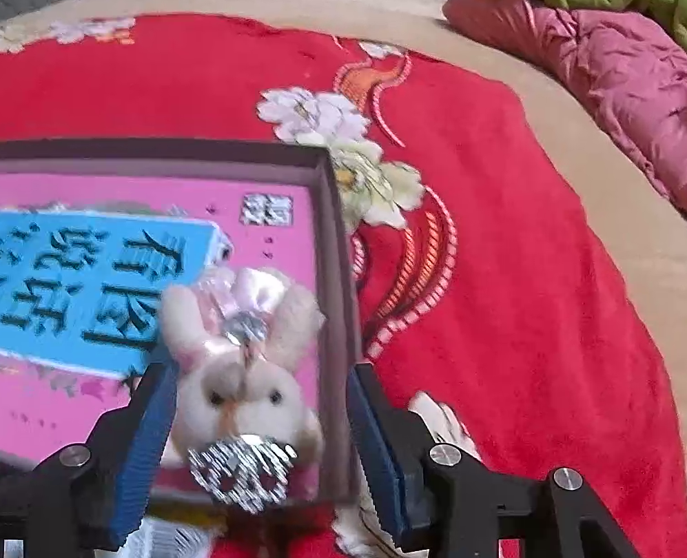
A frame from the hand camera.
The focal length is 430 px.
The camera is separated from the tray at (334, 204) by 243 mm.
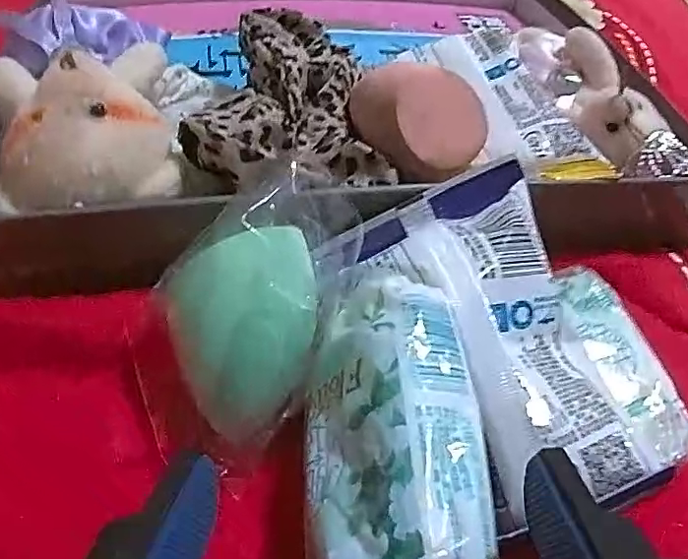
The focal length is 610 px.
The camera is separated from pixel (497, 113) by 226 mm.
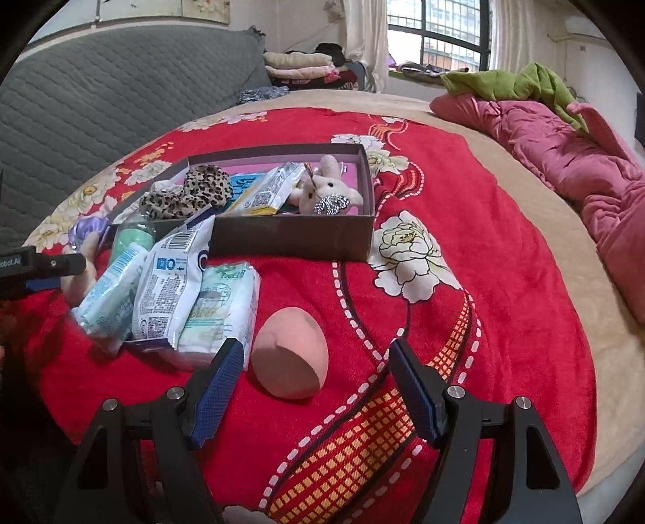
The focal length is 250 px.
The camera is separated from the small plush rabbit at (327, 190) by 192 mm.
